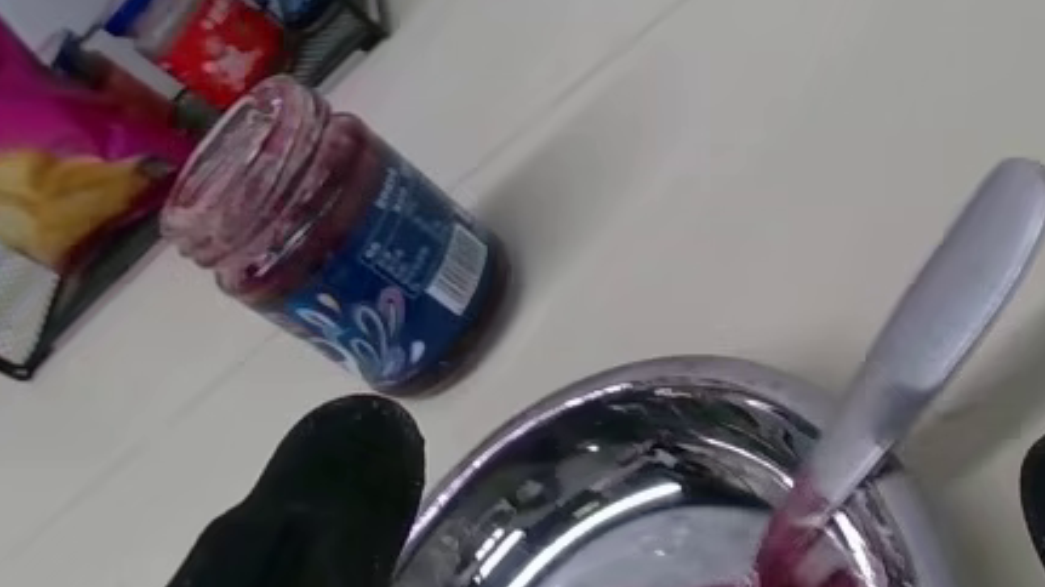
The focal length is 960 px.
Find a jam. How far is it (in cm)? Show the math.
Position in the image: (306, 217)
Opposite edges: (202, 145), (484, 334)
Size in the image = sqrt((484 - 202)**2 + (334 - 145)**2) = 339 px
Physical size ~ 9.1 cm
Depth = focal length * physical size / size in the image = 960 * 9.1 / 339 = 25.8 cm
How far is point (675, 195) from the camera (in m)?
0.266
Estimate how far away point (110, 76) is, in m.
0.559
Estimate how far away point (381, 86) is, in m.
0.445
